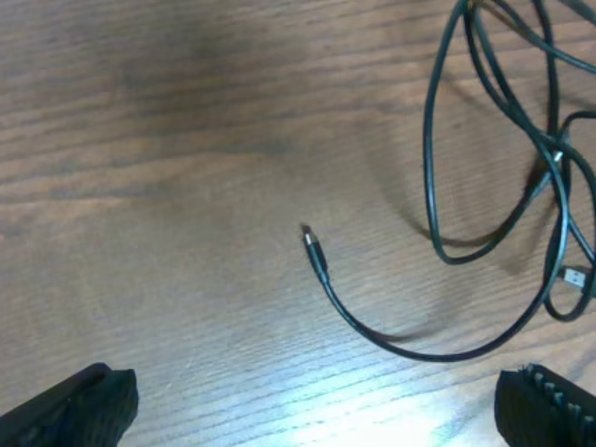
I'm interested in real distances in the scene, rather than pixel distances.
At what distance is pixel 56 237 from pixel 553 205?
0.318 metres

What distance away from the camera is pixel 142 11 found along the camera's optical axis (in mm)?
291

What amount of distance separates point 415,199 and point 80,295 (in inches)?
8.41

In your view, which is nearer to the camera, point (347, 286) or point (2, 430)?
point (2, 430)

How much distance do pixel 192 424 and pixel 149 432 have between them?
25 mm

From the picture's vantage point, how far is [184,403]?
269 millimetres

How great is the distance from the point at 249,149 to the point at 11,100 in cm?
14.5

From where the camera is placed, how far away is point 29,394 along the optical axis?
10.36 inches

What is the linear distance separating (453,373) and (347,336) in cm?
7.3

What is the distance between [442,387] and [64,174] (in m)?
0.267

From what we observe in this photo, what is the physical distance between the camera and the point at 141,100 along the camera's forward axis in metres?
0.285

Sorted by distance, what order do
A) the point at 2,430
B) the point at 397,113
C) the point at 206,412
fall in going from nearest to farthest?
the point at 2,430 < the point at 206,412 < the point at 397,113

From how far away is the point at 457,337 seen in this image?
0.933ft

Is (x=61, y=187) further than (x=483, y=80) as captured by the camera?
No

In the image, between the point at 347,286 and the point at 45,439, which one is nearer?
the point at 45,439

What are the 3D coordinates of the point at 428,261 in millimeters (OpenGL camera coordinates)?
(84, -24, -288)

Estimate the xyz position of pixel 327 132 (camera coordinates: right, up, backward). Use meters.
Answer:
(0.020, 0.058, -0.292)

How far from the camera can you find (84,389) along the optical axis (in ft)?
0.268

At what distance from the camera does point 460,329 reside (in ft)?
0.935

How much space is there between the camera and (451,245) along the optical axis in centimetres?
29.0

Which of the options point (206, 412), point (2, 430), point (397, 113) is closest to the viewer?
point (2, 430)

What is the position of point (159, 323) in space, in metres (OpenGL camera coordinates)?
(-0.082, -0.060, -0.272)

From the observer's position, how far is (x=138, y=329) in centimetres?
27.1
